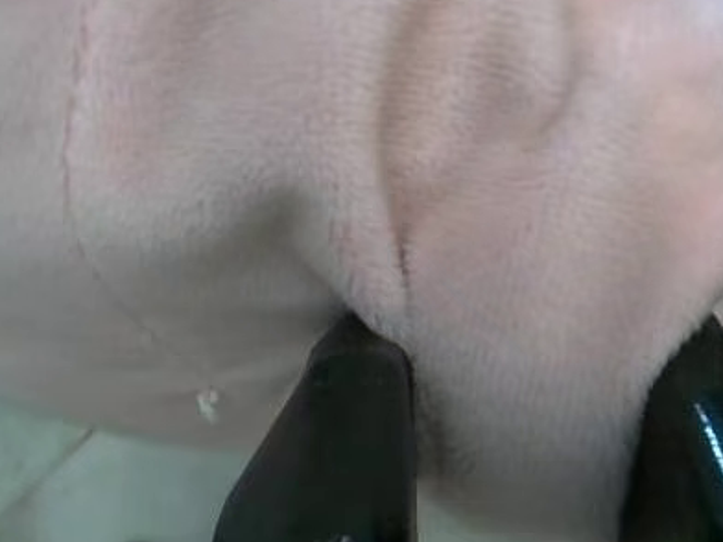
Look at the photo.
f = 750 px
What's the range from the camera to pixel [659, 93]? Approx. 78 mm.
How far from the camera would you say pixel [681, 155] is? Approx. 75 mm.
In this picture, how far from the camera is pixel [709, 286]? Approx. 70 mm.
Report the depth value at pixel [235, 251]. Approx. 85 mm.
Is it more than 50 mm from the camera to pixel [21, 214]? Yes.
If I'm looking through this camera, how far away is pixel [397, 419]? Approx. 67 mm.
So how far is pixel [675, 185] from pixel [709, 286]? Approx. 11 mm.
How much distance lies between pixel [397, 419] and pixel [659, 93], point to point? Approx. 45 mm.
